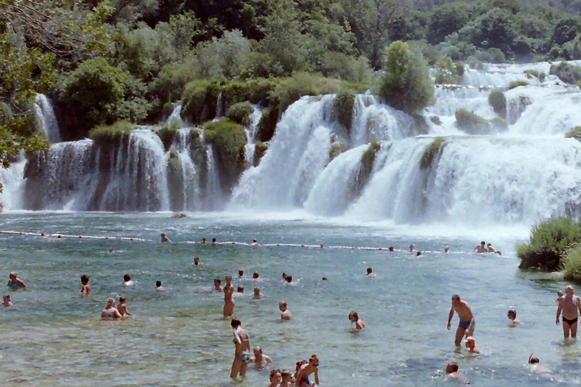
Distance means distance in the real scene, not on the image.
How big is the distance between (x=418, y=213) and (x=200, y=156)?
1356cm

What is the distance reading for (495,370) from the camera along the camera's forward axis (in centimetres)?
1162

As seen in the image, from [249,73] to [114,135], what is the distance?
11.3 meters

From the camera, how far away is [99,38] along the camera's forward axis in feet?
40.2

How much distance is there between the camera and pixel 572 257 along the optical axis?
18419mm

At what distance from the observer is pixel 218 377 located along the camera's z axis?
11.7 m

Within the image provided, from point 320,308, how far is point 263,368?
4.57 m

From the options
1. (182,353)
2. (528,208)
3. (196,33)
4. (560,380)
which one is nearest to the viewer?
(560,380)

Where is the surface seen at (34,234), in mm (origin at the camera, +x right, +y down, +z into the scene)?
(-9467, 1503, 30059)

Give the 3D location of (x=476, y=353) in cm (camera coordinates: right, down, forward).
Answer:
(298, 257, 1242)

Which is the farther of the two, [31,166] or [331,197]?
[31,166]

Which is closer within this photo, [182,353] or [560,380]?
[560,380]

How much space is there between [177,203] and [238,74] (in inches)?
544

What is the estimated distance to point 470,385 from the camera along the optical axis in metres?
10.9

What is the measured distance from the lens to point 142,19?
206ft

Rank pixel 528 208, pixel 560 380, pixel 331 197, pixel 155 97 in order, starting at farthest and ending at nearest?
pixel 155 97 > pixel 331 197 > pixel 528 208 > pixel 560 380

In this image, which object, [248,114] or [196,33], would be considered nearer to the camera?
[248,114]

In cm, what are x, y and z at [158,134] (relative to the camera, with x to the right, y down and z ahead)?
(-687, -312, 4157)

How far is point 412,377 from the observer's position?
37.2 ft

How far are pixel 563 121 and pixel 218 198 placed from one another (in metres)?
17.7

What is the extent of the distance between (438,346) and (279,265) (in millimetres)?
9668

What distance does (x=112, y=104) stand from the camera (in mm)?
46420

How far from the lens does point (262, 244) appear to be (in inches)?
1048
